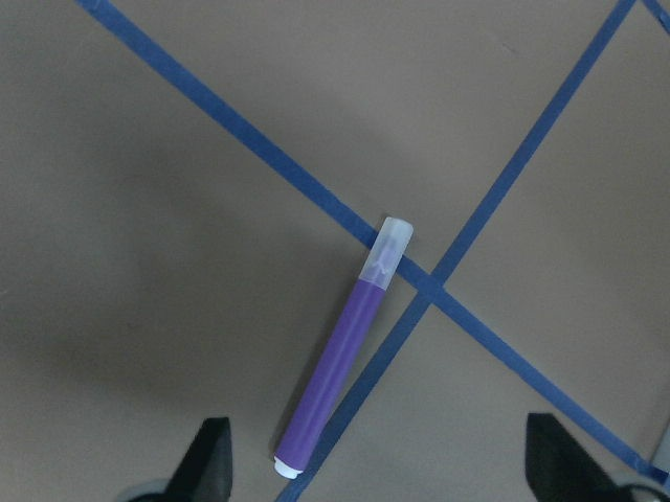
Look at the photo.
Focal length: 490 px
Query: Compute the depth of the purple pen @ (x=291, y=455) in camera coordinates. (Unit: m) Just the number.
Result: 0.228
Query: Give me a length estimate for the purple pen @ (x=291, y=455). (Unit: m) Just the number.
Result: 0.136
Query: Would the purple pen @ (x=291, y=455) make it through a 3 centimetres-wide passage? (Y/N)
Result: Y
